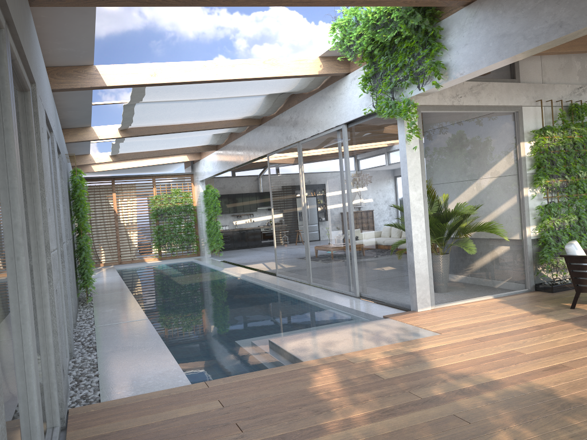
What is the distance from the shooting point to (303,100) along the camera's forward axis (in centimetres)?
931

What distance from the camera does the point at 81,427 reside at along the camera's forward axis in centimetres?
361

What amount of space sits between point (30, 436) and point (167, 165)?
55.1ft

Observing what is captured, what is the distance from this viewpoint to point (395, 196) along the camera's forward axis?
6.95 m

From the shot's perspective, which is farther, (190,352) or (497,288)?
(497,288)

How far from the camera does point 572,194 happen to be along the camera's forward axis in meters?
7.30

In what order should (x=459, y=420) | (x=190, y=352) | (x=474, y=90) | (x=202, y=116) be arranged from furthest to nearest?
(x=202, y=116) > (x=474, y=90) > (x=190, y=352) > (x=459, y=420)

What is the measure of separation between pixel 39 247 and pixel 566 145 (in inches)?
271

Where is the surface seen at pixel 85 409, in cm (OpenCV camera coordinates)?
(-162, 148, 396)

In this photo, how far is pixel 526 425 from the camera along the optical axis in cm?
310

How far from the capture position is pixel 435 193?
6.70 meters

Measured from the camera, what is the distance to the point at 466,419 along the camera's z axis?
10.7 feet

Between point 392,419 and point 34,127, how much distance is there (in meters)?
3.20

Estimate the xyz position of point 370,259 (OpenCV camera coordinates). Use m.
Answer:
(1.17, 0.60, 7.69)

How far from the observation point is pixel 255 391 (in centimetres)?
408

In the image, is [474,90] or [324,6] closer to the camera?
[324,6]

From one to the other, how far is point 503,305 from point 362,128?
3.16 meters

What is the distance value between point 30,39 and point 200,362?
339cm

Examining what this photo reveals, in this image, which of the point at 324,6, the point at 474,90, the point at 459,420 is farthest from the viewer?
the point at 474,90

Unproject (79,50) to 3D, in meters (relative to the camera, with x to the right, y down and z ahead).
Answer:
(-2.40, -1.90, 5.71)

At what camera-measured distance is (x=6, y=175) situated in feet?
7.85

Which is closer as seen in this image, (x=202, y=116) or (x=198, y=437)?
(x=198, y=437)

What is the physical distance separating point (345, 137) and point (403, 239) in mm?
2019
